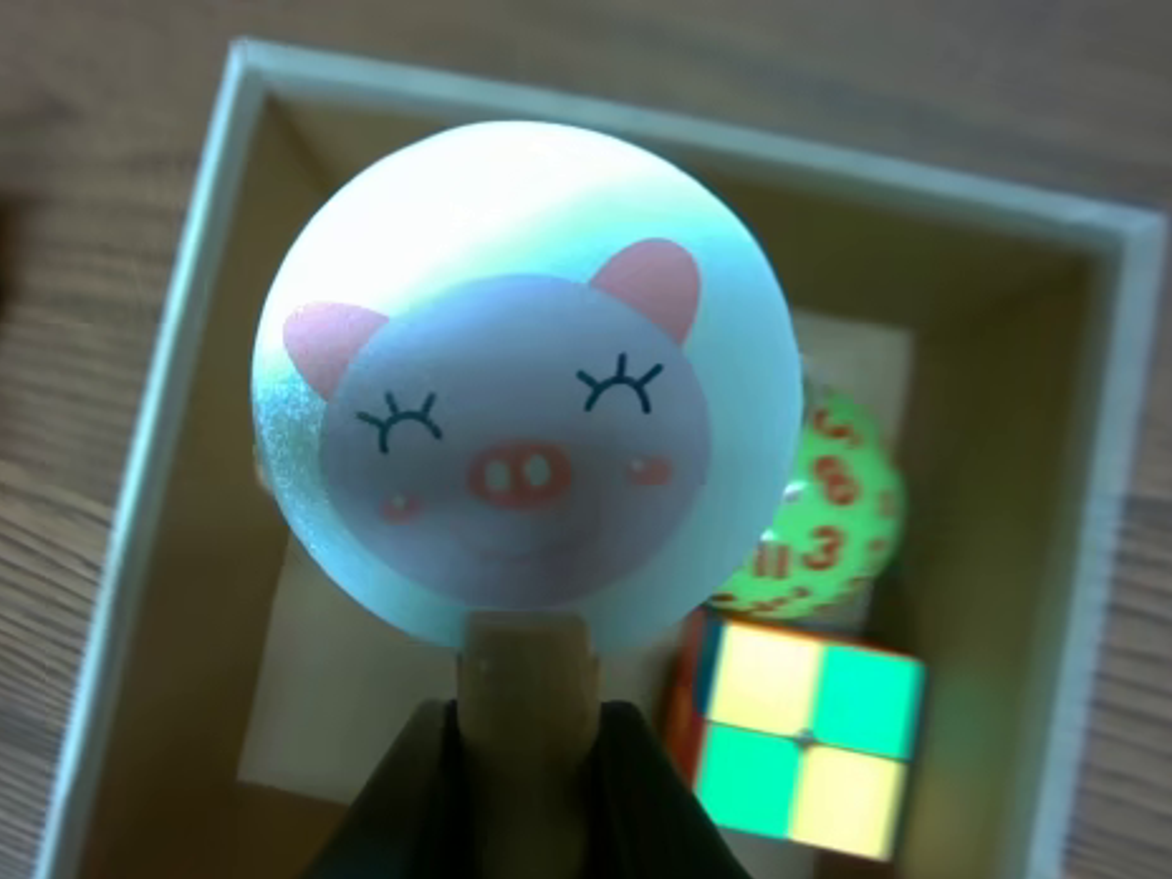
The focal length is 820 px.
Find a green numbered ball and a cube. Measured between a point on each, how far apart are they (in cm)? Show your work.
Green numbered ball: pixel (829, 539), depth ≈ 19.1 cm
Cube: pixel (791, 716), depth ≈ 19.9 cm
Offset across the image ≈ 4.4 cm
Depth offset = 19.9 - 19.1 = 0.8 cm
Distance = √(offset across the image² + depth offset²) = √(4.4² + 0.8²) = 4.5 cm
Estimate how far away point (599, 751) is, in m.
0.079
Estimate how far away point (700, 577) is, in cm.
8.6
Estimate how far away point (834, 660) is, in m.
0.199
